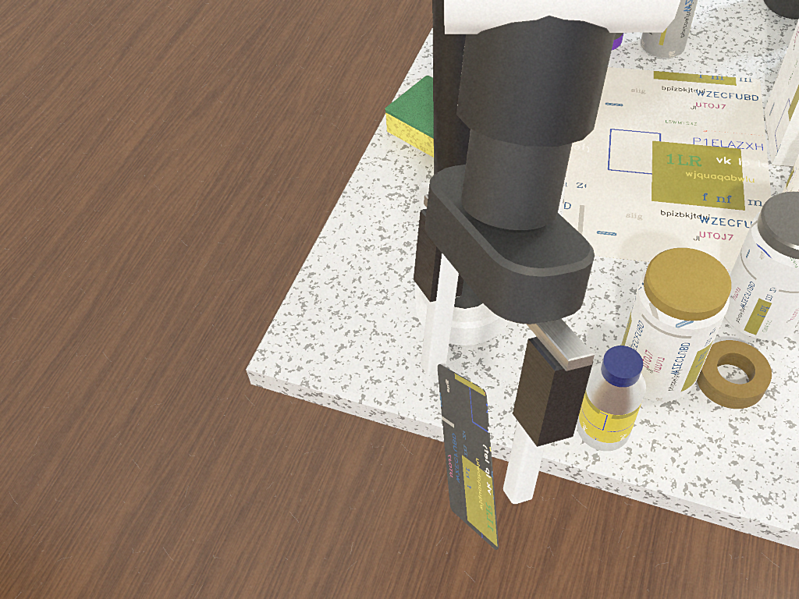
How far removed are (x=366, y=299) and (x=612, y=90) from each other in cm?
40.7

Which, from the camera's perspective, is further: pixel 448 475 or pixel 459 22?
pixel 448 475

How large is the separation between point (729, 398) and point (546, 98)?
515mm

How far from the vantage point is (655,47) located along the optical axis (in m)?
1.02

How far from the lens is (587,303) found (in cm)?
82.2

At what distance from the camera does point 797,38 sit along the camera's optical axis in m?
0.88

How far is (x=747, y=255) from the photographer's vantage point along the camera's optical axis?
735 millimetres

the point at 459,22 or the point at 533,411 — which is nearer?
the point at 459,22

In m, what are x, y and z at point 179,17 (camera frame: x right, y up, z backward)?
(-0.550, 0.706, -2.161)

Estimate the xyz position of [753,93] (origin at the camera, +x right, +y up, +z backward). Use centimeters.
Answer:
(40.7, 23.7, -99.1)

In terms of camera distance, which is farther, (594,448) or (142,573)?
(142,573)

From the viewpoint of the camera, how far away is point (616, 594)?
1.25 metres

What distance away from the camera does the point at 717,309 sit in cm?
65.3

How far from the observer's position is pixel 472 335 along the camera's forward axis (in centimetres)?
78.3

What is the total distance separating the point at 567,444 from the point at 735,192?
1.163ft

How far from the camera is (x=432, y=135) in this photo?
0.92 m

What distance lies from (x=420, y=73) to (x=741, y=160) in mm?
380
